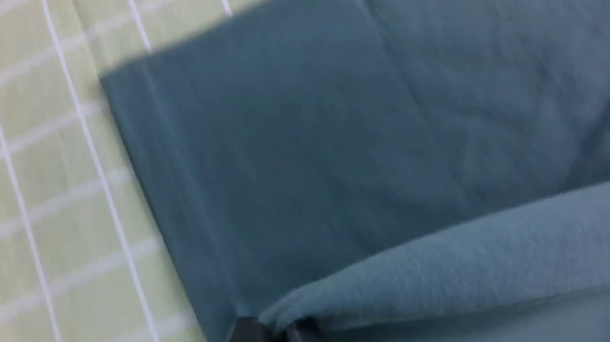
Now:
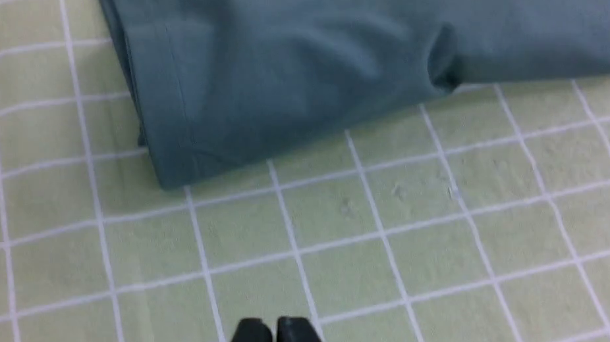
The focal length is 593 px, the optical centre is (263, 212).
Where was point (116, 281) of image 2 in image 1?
out of view
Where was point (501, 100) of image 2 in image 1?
out of view
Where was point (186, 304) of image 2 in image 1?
out of view
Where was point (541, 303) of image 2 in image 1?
out of view
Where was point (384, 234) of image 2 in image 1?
out of view
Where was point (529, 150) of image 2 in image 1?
out of view
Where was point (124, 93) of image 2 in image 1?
out of view
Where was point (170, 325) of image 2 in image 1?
out of view
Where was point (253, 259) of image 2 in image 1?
out of view
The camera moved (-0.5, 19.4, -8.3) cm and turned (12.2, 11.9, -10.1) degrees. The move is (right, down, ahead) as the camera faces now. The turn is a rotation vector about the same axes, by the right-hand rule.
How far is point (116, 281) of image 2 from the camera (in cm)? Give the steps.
In image 1: out of view, so can't triangulate
Depth by eye: about 30.0 cm
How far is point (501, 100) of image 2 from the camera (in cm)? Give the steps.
In image 1: out of view, so can't triangulate
Depth by eye: about 35.6 cm
